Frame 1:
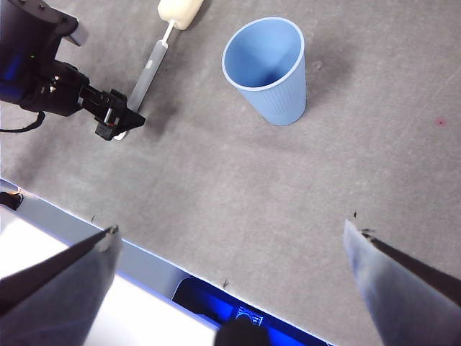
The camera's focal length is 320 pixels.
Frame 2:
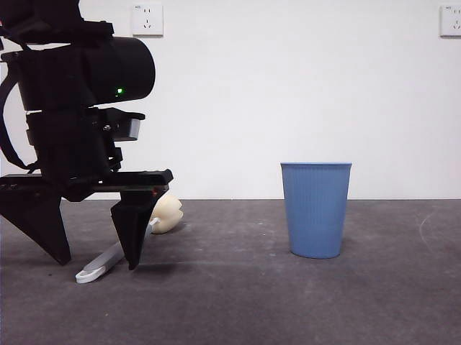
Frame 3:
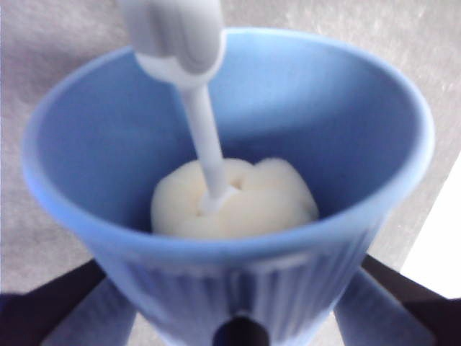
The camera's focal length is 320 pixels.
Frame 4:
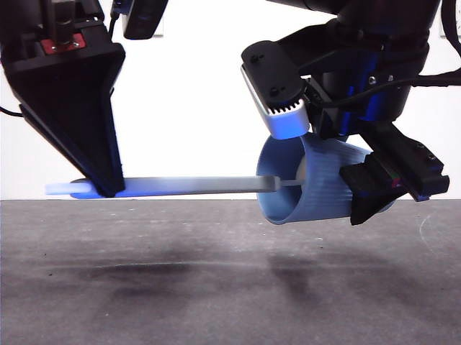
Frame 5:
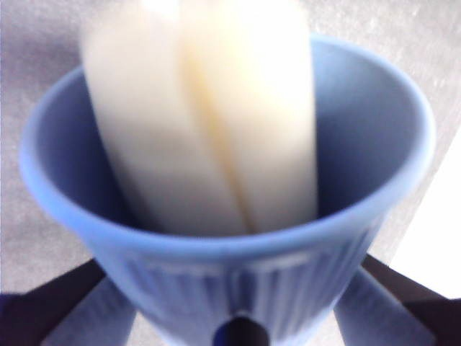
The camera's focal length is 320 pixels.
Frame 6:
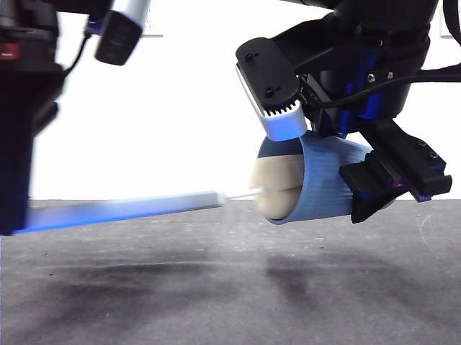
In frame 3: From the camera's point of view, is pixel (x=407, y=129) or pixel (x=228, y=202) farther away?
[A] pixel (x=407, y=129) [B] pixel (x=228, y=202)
[B]
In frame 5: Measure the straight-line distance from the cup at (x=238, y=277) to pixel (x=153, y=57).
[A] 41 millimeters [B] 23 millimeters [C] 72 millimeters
[C]
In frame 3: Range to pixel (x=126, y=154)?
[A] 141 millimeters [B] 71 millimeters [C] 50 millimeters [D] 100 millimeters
[D]
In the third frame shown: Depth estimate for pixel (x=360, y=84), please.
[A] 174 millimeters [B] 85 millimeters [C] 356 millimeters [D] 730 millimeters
[B]
